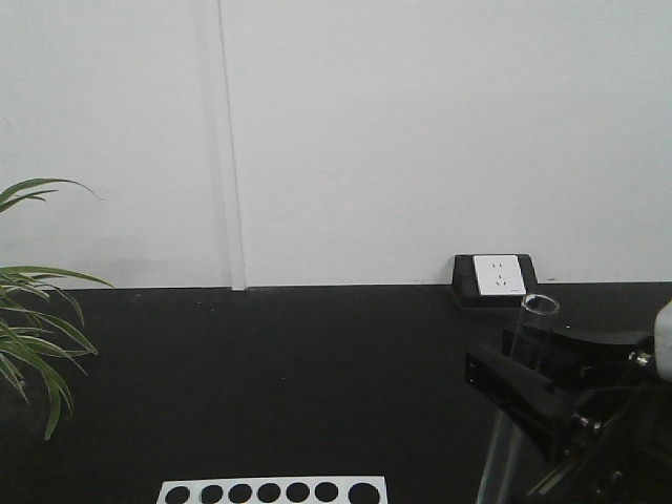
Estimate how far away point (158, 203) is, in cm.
97.8
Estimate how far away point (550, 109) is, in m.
0.919
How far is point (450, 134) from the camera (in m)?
0.928
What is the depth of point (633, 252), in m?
1.036
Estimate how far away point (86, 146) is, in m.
0.939
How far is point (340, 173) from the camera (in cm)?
95.7
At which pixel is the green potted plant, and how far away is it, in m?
(37, 340), 0.654 m
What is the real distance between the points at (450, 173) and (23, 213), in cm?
80.8
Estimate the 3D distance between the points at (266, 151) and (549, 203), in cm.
55.0
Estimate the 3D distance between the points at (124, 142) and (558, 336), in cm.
86.0
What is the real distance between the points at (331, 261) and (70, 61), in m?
0.578
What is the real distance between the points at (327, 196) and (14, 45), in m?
0.577
